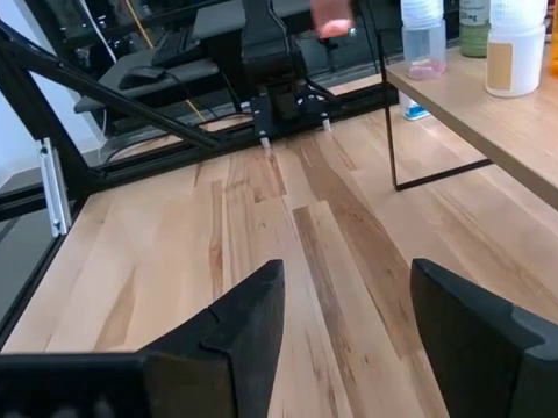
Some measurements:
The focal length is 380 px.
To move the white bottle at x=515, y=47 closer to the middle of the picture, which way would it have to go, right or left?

Left.

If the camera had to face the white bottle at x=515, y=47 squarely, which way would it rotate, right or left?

Right.

